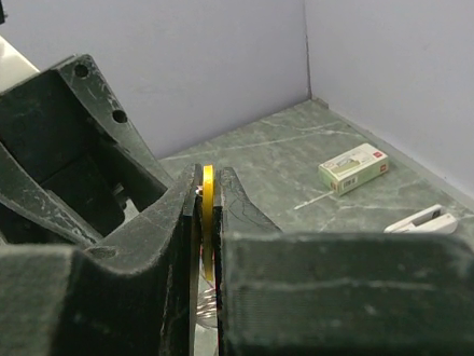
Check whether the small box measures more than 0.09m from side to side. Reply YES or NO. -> NO
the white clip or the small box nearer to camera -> white clip
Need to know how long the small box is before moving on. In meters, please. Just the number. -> 0.118
